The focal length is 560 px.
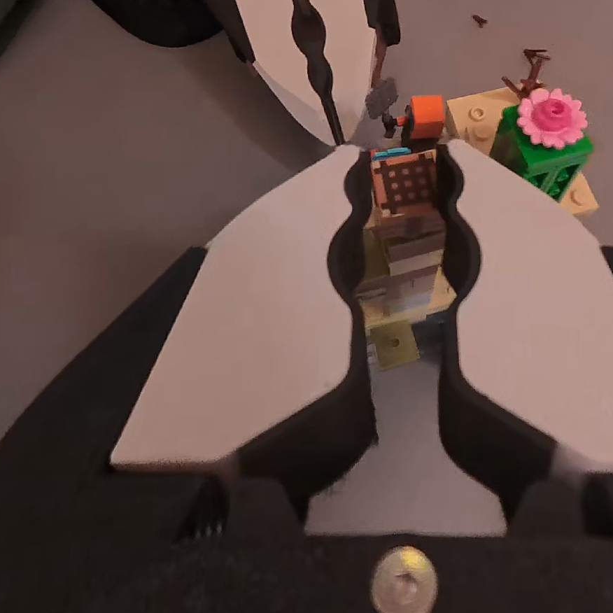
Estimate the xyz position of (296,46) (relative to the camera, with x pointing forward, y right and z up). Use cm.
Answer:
(25.7, -0.4, 12.5)

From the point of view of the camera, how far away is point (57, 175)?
37.9 cm

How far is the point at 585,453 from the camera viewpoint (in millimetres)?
64

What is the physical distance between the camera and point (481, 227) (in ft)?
0.311

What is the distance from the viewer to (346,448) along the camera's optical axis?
3.10 inches

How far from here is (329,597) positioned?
0.055 m

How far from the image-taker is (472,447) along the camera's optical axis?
7.5 cm

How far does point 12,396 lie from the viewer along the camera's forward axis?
34.6 cm

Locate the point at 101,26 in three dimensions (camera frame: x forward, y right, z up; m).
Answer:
(0.408, -0.146, 0.205)

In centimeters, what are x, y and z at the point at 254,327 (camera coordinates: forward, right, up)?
(8.5, -0.6, -0.2)

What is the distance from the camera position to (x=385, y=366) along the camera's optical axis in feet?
0.758

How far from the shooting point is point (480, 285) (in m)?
0.085
